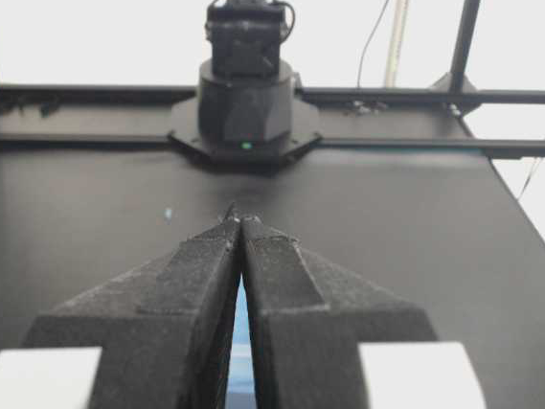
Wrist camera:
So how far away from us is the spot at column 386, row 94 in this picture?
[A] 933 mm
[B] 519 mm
A
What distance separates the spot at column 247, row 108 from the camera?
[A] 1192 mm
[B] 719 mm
B
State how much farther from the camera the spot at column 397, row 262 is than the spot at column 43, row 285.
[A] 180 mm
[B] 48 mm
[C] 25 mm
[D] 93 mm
C
